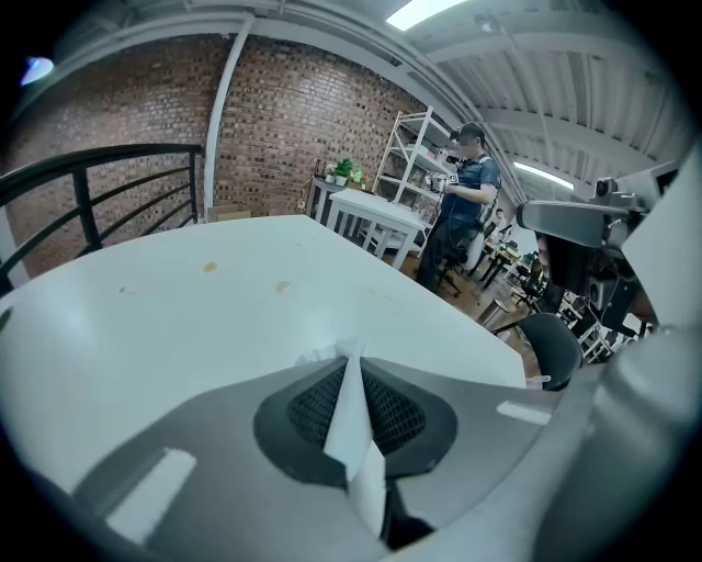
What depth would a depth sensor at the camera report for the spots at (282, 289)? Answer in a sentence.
It's about 18.8 cm away.
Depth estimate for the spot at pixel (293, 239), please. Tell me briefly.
Depth: 30.2 cm.
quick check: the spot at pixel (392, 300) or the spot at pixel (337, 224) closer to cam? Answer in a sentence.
It's the spot at pixel (392, 300).
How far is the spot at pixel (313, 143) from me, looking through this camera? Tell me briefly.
About 162.5 cm from the camera.
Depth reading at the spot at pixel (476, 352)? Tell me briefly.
Approximately 17.9 cm.
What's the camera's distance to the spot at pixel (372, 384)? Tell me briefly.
8.5 cm, roughly.
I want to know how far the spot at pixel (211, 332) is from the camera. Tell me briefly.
Roughly 11.6 cm.
